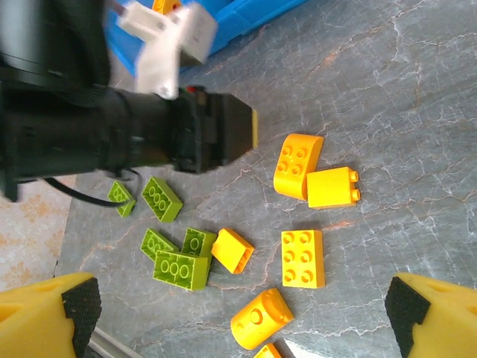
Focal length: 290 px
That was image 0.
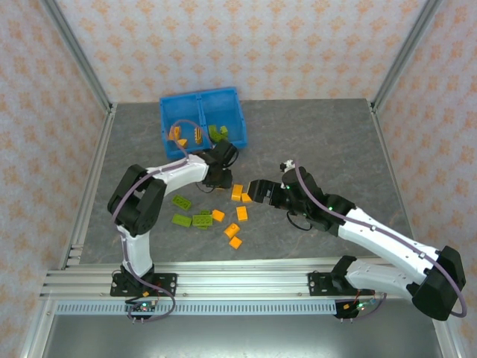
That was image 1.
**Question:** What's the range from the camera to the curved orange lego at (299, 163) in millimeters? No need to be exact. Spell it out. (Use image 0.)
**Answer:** Two hundred seventy-two millimetres

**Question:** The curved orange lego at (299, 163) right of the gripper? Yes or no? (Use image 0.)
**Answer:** Yes

